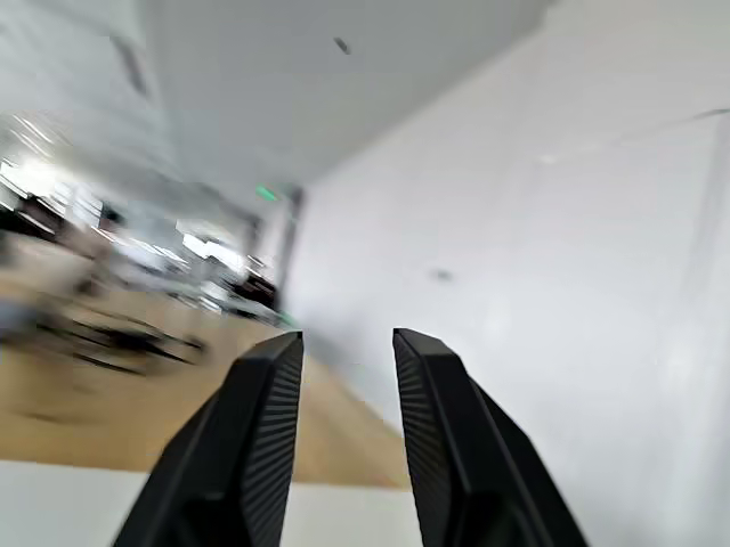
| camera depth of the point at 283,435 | 73 millimetres. |
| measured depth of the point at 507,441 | 61 millimetres. |
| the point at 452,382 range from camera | 67 millimetres. |
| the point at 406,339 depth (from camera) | 82 millimetres. |
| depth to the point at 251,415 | 63 millimetres. |
